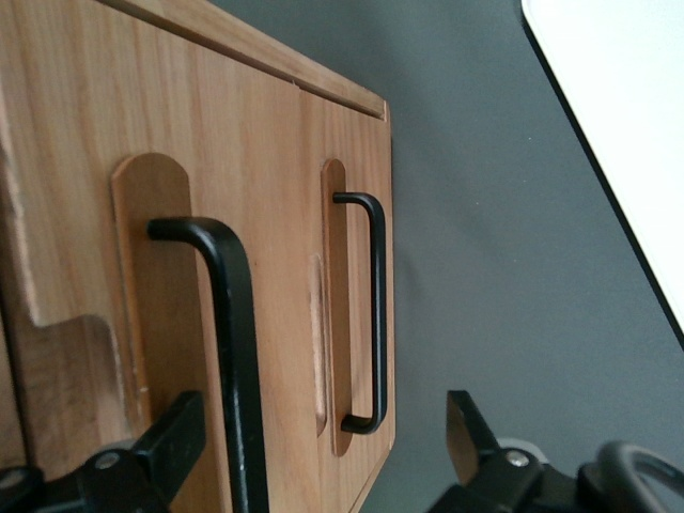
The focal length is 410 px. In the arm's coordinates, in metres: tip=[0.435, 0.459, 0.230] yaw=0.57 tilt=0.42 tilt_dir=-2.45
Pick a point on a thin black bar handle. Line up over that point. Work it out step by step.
Thin black bar handle: at (221, 250)
Spot straight below the gripper: (449, 267)
Offset right in the picture ≈ -0.018 m
Offset up in the picture ≈ 0.060 m
Picture right, in the arm's axes = (cos(yaw), sin(yaw)) = (cos(0.57), sin(0.57)) = (0.842, 0.540)
Picture up, in the arm's axes = (-sin(yaw), cos(yaw)) = (-0.540, 0.842)
Move = offset right × picture right + offset up × picture up = -0.018 × (0.842, 0.540) + 0.060 × (-0.540, 0.842) = (-0.048, 0.041) m
New position = tip + move = (0.435, 0.459) + (-0.048, 0.041) = (0.387, 0.500) m
Distance to move = √((-0.048)² + 0.041²) = 0.063 m
Already lined up (within 0.02 m)? 0.063 ≥ 0.02, so no
